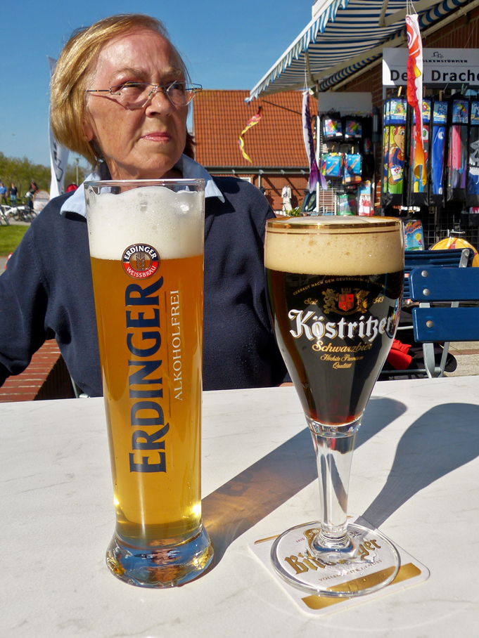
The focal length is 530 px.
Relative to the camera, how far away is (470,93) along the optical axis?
17.2 ft

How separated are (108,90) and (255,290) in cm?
75

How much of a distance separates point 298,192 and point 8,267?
22705 mm

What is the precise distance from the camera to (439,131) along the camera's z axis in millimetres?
5191

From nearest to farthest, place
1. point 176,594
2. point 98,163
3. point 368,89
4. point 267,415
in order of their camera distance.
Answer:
point 176,594 < point 267,415 < point 98,163 < point 368,89

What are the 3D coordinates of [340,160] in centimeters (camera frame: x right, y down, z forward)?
(140, -220, 740)

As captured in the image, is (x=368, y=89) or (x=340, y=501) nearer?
(x=340, y=501)

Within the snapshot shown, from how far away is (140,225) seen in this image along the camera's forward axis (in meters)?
0.54

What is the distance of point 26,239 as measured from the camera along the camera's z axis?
165cm

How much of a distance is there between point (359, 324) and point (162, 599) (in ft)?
1.08

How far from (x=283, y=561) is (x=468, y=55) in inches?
225

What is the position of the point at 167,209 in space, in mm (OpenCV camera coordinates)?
(-75, -114, 550)

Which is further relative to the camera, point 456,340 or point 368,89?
point 368,89

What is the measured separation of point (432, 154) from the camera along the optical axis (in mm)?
5285

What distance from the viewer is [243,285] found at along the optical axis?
5.35ft

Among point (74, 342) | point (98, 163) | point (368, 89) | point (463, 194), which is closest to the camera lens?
point (74, 342)

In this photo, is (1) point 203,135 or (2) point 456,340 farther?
(1) point 203,135

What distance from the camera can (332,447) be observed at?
0.58 metres

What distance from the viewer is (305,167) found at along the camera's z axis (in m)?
22.7

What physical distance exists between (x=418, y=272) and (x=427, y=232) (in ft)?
13.5

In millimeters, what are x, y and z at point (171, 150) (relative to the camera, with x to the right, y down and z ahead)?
(-207, -512, 1622)

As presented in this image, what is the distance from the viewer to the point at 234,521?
666 mm

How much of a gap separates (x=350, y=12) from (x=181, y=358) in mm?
6092
